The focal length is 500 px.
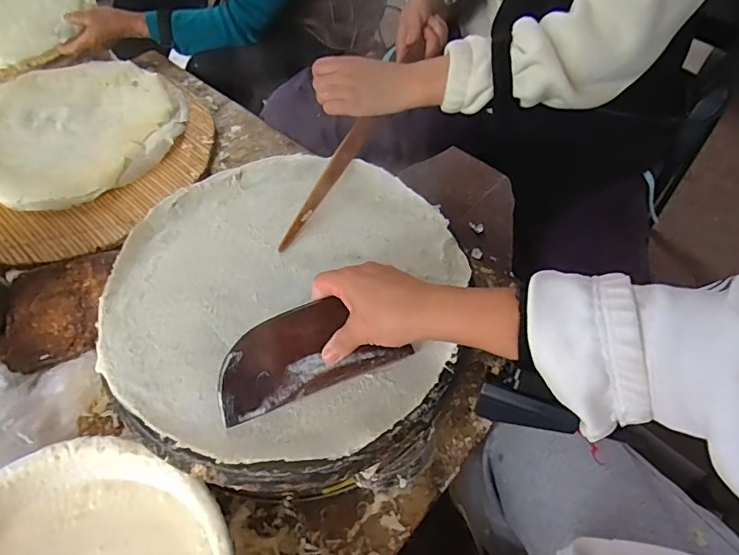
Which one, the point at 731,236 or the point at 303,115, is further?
the point at 731,236

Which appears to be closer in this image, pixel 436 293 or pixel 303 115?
pixel 436 293

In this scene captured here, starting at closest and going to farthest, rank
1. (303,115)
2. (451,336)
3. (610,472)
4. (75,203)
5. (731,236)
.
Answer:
(451,336), (610,472), (75,203), (303,115), (731,236)

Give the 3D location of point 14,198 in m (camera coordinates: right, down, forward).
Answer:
(-0.528, -0.117, 0.736)

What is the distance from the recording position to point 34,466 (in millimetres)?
460

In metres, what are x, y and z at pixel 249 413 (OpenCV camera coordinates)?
(-0.103, 0.117, 0.427)

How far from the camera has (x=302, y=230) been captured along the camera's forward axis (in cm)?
53.2

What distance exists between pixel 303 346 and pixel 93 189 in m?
0.51

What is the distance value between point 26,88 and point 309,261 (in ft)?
2.37

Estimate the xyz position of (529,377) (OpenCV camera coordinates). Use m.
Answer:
(0.109, 0.068, 0.339)

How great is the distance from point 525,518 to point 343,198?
0.40 metres

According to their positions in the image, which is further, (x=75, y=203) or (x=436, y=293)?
(x=75, y=203)

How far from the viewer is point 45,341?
24.12 inches

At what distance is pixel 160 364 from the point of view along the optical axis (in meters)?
0.46

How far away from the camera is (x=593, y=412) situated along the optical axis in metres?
0.32

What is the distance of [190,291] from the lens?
1.641 ft

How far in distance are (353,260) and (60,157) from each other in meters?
0.57

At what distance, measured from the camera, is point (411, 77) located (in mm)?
568

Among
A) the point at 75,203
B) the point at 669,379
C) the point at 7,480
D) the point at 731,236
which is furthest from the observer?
the point at 731,236

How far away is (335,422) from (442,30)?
53.4 cm

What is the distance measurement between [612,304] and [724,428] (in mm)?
89

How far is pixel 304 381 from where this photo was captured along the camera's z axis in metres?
0.44

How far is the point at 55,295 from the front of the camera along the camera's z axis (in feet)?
2.13
